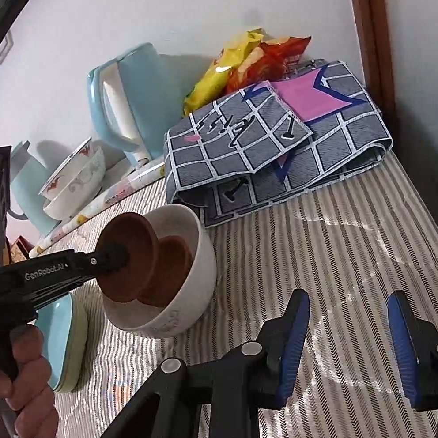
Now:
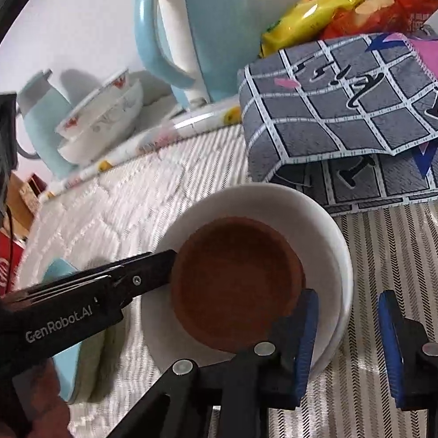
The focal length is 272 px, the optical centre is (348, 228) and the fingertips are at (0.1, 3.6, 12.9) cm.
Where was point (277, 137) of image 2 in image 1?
[177, 176]
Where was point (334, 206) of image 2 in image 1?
[221, 217]
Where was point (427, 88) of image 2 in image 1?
[283, 117]
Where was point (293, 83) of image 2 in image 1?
[196, 137]
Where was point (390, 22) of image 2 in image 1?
[261, 73]
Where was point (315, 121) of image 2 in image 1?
[204, 161]
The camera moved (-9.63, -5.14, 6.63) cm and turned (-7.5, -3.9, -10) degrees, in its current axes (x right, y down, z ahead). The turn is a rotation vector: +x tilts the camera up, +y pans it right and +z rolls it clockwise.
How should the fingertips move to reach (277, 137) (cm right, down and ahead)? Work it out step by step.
Match in image 1: (177, 176)
Lens distortion: too large to triangulate
Depth by eye ~ 16.2 cm
Right of the camera ~ -4.5 cm
Down from the camera ~ -5.8 cm
From the fingertips = (right, down, depth) - fingertips = (-4.5, -5.8, 16.2) - (0.1, 3.6, 12.9) = (-4.6, -9.4, 3.3) cm
Is that point where the fingertips would close? no
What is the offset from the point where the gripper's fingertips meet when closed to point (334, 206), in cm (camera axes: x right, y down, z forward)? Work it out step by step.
Match in image 1: (221, 217)
Lens distortion: too large to triangulate
Depth by eye ~ 19.9 cm
Right of the camera = (x - centre x) * depth / focal length = (334 - 348) * 19.9 / 272 = -1.0 cm
Down from the camera = (y - centre y) * depth / focal length = (206 - 228) * 19.9 / 272 = -1.6 cm
From the fingertips = (right, down, depth) - fingertips = (-1.0, -1.6, 19.9) - (0.1, 3.6, 12.9) = (-1.1, -5.2, 7.0) cm
Is that point where the fingertips would close? no
